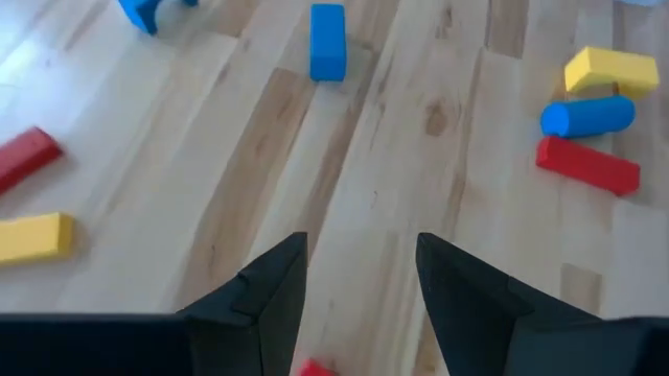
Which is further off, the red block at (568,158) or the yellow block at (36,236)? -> red block
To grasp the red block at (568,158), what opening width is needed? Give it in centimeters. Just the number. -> 3
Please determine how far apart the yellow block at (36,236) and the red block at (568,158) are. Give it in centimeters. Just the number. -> 40
